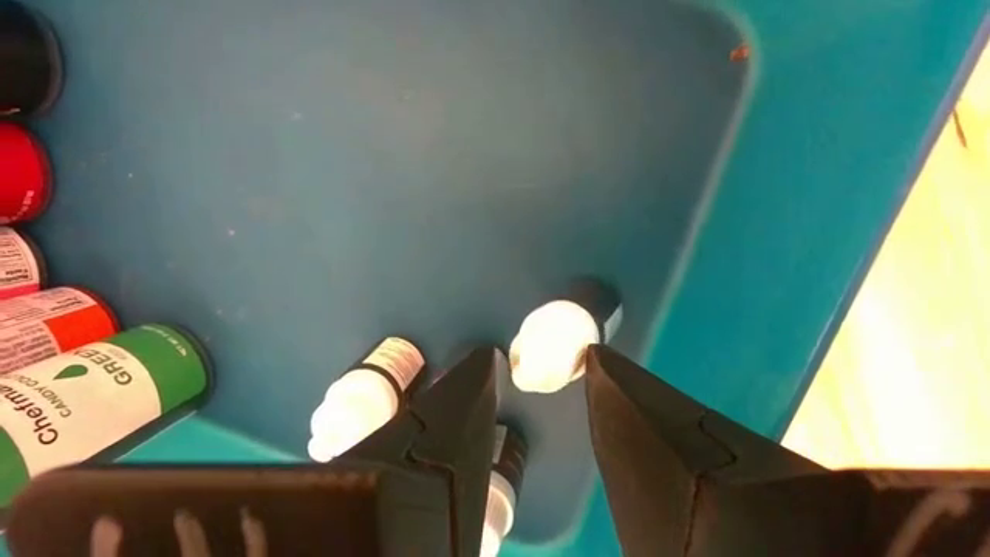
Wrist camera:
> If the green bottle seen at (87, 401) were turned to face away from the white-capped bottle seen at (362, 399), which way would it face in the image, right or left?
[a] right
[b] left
b
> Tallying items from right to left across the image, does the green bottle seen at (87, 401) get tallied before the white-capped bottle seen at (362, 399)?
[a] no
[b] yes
a
